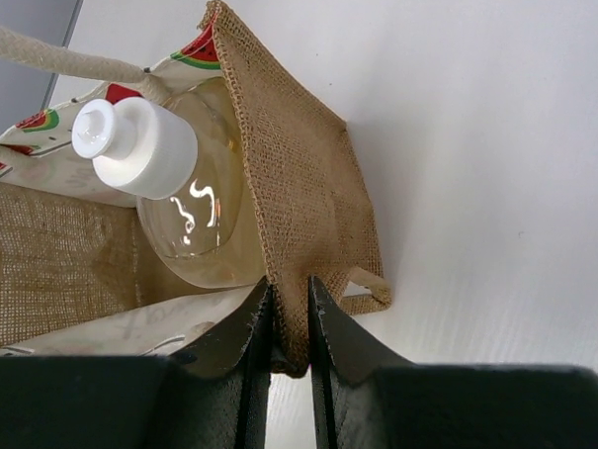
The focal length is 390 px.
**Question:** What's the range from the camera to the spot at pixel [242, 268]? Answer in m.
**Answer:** The depth is 0.148 metres.

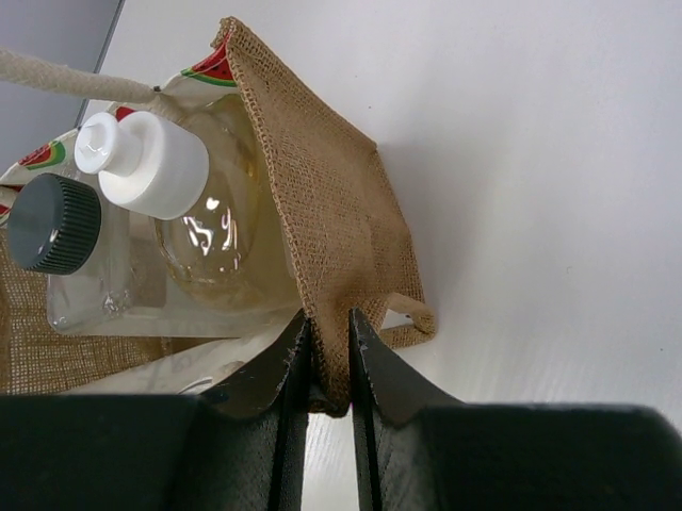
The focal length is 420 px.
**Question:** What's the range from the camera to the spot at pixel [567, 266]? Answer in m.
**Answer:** The depth is 0.227 metres.

